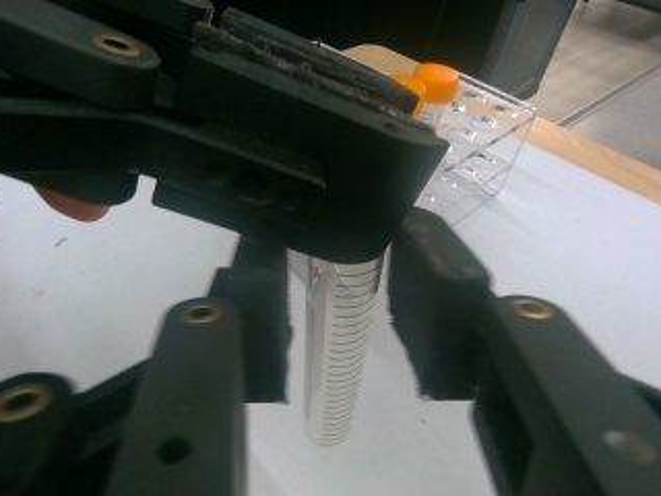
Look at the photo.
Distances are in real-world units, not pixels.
Between the spot at (294,265) and the spot at (500,222), the distance is 157 millimeters.
From where the picture was taken, the graduated tube at (341,350) is about 109 millimeters away.
Measured from the camera, the spot at (393,23) is 1328 millimeters away.
A straight line from the spot at (393,23) to the graduated tube at (341,350) would be 1410 millimeters long.
The depth at the spot at (622,50) is 2727 millimeters.
